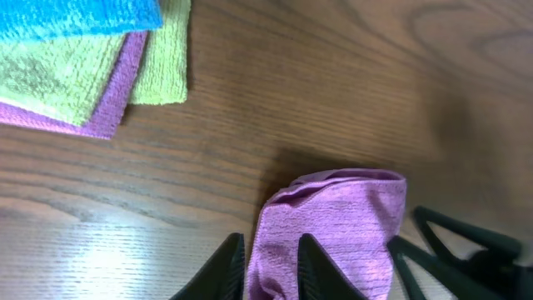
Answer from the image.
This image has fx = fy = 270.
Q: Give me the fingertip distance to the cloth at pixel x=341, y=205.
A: It measures 18.4 centimetres.
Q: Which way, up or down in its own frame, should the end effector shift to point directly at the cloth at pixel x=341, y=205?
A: Move down.
